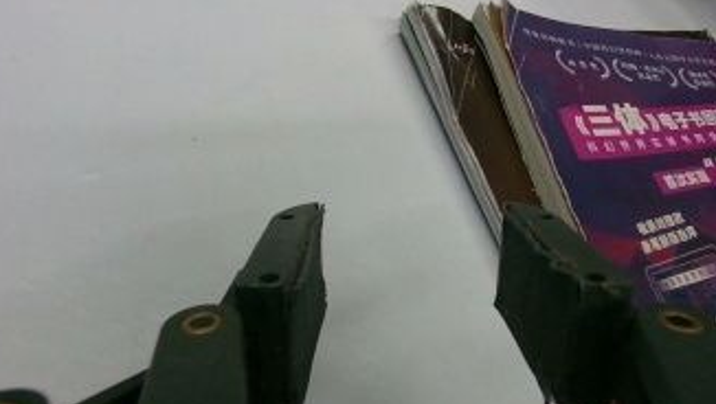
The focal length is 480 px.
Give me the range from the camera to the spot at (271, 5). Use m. 0.199
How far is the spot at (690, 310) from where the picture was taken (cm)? 6.6
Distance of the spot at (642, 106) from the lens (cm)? 20.8
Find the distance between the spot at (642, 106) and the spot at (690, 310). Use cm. 17.3
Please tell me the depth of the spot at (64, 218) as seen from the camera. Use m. 0.131
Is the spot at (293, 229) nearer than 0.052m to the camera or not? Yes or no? no
